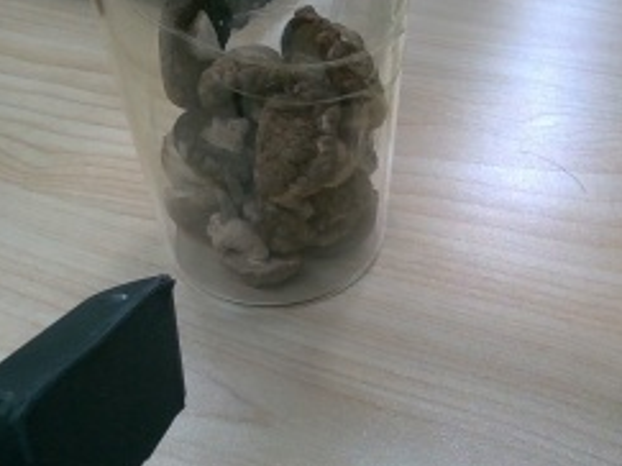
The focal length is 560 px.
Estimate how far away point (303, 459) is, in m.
0.122
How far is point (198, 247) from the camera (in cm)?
14.0
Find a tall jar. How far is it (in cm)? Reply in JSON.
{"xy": [254, 37], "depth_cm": 10.2}
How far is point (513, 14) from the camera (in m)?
0.295
